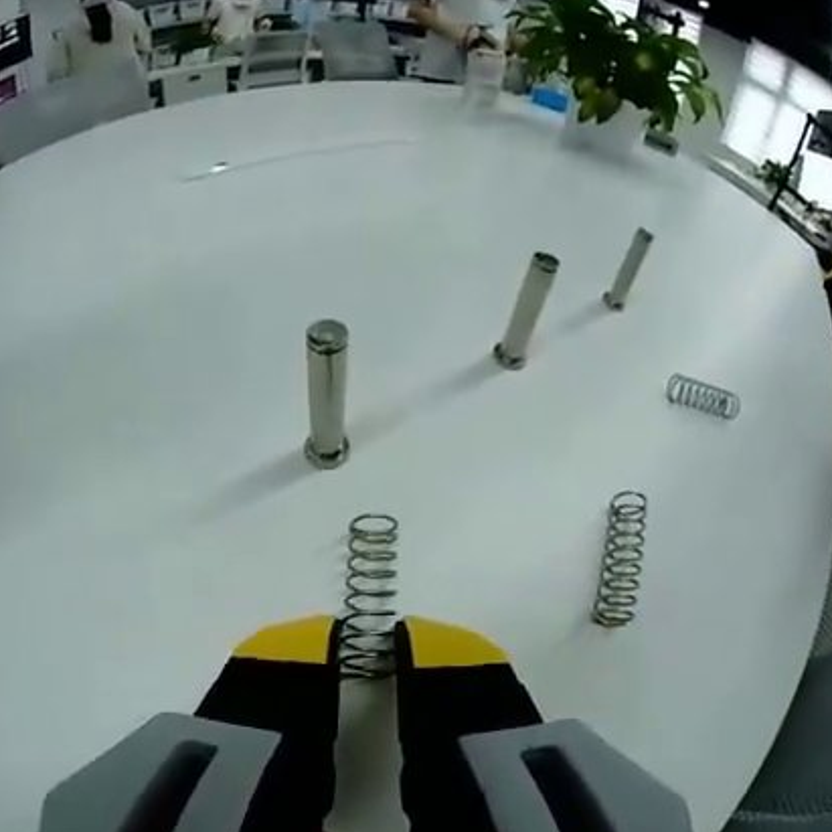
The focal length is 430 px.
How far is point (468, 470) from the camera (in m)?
0.159
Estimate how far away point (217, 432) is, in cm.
16.1
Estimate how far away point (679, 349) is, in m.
0.226
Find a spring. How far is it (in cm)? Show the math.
Location: (371, 571)
Edge pixels: (345, 594), (396, 596)
Span in pixels = √((396 − 345)² + (596 − 594)²) = 51 px
Actual span ≈ 1.6 cm
Distance = focal length × actual span ÷ span in pixels = 430 × 1.6 ÷ 51 = 13.5 cm
